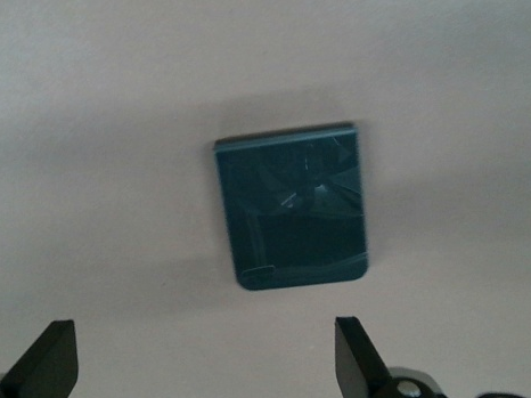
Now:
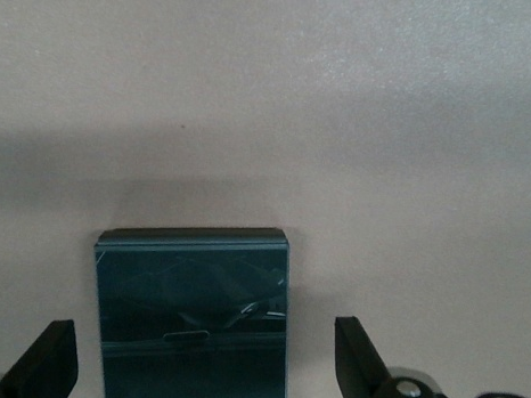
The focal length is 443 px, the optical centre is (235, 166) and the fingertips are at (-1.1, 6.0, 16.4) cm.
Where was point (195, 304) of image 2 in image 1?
[292, 183]
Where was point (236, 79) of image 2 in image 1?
[302, 9]
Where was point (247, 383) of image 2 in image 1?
[337, 241]
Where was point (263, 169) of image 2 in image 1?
[332, 77]
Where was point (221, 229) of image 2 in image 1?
[305, 127]
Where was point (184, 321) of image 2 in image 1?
[284, 197]
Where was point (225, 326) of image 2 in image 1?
[315, 198]
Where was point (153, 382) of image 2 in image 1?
[266, 246]
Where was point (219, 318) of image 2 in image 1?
[311, 192]
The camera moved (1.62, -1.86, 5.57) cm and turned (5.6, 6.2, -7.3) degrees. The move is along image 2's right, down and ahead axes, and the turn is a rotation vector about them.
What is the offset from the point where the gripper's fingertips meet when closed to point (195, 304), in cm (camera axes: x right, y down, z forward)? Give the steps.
In image 1: (292, 183)
Lens distortion: small
Corrected for the turn = (292, 183) rotated by (-5.6, -6.2, 7.3) degrees = (239, 230)
Shift in y = 230 - 304 = -74 px
Pixels from centre = 230 - 166 = 64 px
Depth = (focal length * move down - pixels from centre * move ahead) / shift = (443 * (-1.86) - 64 * 5.57) / (-74) = (-823.98 - 356.48) / (-74) = -1180.46 / (-74) = 16.0 cm
Right of the camera = (x - centre x) * depth / focal length = (195 - 235) * 16.0 / 443 = -1.4 cm
Down from the camera = (y - centre y) * depth / focal length = (304 - 166) * 16.0 / 443 = 5.0 cm
From the fingertips = (right, down, depth) - fingertips = (-1.4, 5.0, 16.0) - (-1.1, 6.0, 16.4) = (-0.3, -1.0, -0.4) cm
If I closed now, would that point be between the fingertips? maybe
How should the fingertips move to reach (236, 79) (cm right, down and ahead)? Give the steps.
In image 1: (302, 9)
Lens distortion: small
Corrected for the turn = (302, 9) rotated by (-5.6, -6.2, 7.3) degrees = (268, 64)
Shift in x = 268 - 236 = 32 px
Pixels from centre = 268 - 235 = 33 px
Depth = (focal length * move right - pixels from centre * move ahead) / shift = (443 * 1.62 - 33 * 5.57) / 32 = (717.66 - 183.81) / 32 = 533.85 / 32 = 16.7 cm
Right of the camera = (x - centre x) * depth / focal length = (236 - 235) * 16.7 / 443 = 0.0 cm
Down from the camera = (y - centre y) * depth / focal length = (79 - 166) * 16.7 / 443 = -3.3 cm
From the fingertips = (right, down, depth) - fingertips = (0.0, -3.3, 16.7) - (-1.1, 6.0, 16.4) = (1.1, -9.3, 0.3) cm
If I closed now, would that point be between the fingertips? no
